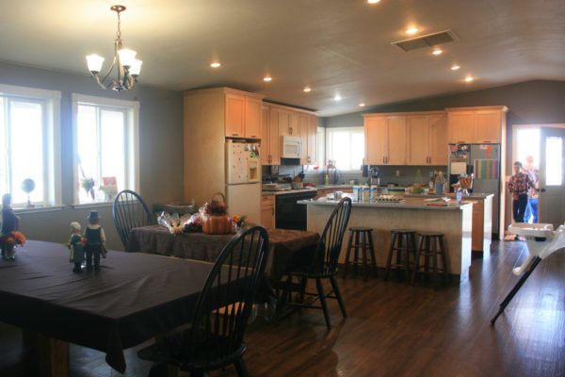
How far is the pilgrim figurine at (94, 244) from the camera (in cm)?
257.8
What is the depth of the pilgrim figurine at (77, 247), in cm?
253.3
